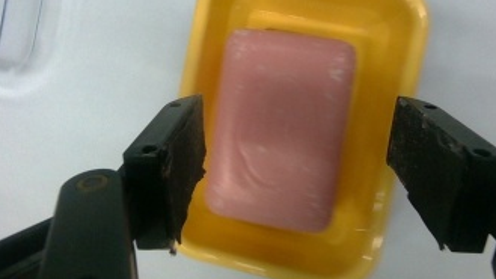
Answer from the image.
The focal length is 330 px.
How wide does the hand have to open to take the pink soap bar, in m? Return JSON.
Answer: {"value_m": 0.050}
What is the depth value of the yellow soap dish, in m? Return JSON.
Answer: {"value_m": 0.141}
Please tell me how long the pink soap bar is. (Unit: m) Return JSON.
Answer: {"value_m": 0.075}
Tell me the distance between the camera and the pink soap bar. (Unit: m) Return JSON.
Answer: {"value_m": 0.125}
